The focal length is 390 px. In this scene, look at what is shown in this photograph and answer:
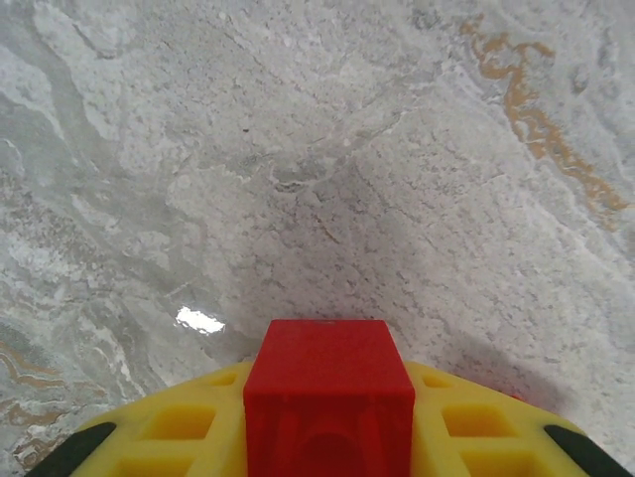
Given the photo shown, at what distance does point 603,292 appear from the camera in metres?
0.116

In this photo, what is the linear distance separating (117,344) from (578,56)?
158 millimetres

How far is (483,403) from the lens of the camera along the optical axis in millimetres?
69

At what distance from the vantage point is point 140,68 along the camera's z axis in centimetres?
10.7

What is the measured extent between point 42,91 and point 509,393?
0.163m

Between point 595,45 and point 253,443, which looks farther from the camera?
point 595,45

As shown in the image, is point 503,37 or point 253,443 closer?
point 253,443

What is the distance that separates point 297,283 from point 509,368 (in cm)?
7.0

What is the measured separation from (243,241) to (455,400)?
2.75 inches

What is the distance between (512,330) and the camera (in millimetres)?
117

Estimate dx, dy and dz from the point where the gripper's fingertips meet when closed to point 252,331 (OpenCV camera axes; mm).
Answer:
(-22, -7, 24)

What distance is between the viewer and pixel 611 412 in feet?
0.397

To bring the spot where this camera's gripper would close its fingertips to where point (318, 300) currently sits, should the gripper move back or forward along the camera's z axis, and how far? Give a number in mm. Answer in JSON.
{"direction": "forward", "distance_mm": 23}

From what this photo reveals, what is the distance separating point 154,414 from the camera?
69 mm

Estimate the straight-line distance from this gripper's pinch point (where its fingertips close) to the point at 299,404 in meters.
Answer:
0.026

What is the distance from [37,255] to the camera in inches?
4.46

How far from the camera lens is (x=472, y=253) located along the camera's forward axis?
0.115m

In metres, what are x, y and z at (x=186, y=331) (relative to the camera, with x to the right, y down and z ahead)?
(-0.041, 0.028, 0.116)

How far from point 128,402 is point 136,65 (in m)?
0.100

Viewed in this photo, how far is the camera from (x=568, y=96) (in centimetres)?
11.0

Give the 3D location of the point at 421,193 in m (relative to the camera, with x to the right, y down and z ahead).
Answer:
(0.028, -0.013, 0.112)

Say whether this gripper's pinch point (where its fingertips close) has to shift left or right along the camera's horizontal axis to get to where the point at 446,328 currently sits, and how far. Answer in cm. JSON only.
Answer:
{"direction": "right", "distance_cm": 3.6}

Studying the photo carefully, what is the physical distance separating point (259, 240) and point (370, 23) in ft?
0.224

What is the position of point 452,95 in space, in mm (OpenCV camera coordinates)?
(37, -40, 109)
